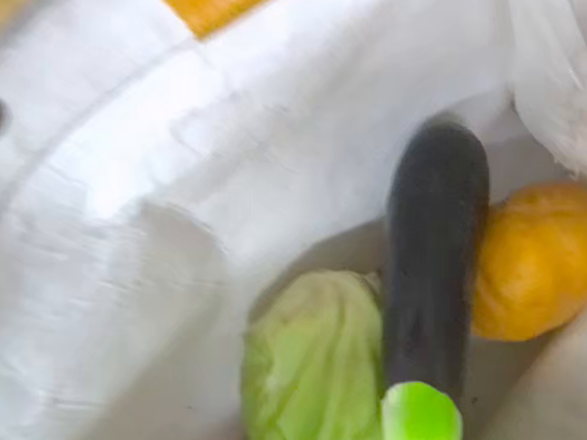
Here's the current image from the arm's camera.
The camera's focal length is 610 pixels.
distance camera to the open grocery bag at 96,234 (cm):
20.3
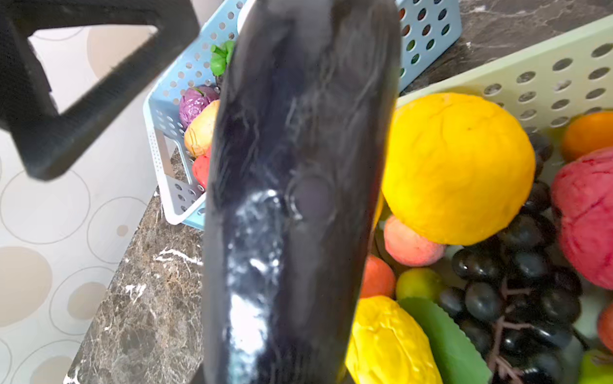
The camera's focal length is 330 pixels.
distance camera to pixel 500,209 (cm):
15.8
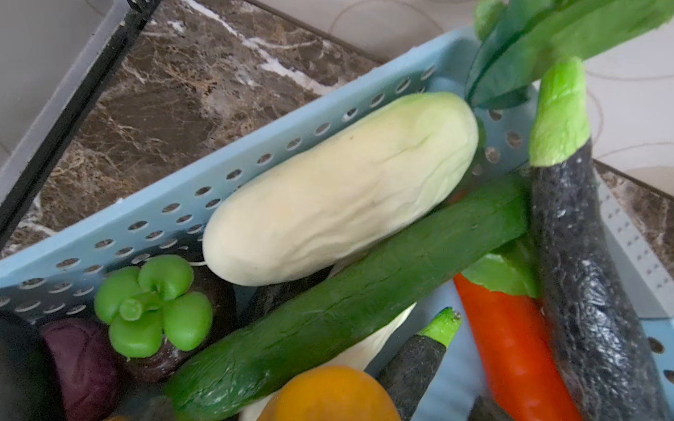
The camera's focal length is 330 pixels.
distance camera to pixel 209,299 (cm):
14.5
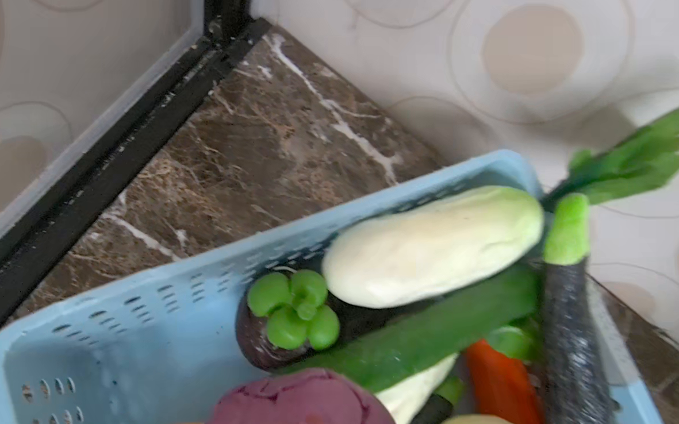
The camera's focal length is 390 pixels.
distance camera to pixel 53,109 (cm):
24.5
